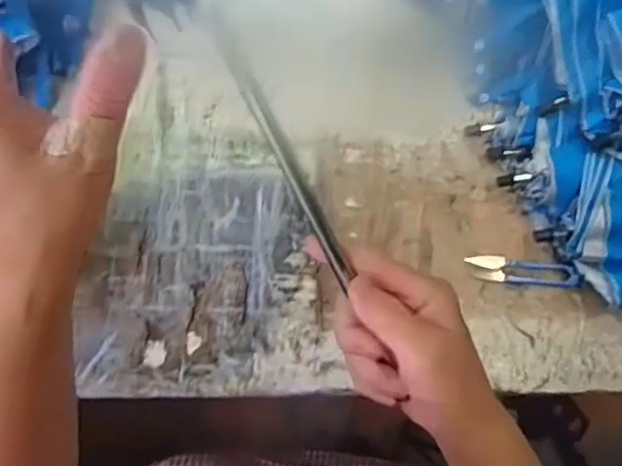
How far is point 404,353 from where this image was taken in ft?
1.044

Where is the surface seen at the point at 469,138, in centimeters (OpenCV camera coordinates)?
(17.9, -10.7, 67.1)

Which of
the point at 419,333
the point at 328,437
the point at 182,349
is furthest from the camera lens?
the point at 328,437

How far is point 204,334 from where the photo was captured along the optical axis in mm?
619

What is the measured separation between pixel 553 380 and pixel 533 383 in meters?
0.020

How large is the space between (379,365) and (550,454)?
1.165 metres

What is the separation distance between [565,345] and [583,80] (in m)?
0.277

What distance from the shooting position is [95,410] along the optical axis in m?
0.959

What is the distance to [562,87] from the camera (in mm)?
621

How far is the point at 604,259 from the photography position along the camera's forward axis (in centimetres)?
60.7

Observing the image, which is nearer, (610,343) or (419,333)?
(419,333)

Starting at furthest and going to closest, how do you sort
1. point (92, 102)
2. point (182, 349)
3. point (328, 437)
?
point (328, 437), point (182, 349), point (92, 102)

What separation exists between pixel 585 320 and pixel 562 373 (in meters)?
0.067

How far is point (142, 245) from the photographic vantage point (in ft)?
2.105

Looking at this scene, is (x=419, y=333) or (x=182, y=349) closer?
(x=419, y=333)

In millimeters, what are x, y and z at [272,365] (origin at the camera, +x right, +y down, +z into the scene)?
(-39, 136, 613)

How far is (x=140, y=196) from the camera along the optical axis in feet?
2.139

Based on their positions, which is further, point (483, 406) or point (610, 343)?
point (610, 343)

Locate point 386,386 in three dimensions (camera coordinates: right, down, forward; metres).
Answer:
(0.043, 0.089, 0.344)

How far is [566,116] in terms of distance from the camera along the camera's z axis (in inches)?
24.73

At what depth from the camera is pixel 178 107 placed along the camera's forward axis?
672 millimetres

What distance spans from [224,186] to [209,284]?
108mm

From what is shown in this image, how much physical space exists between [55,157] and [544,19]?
0.560 m
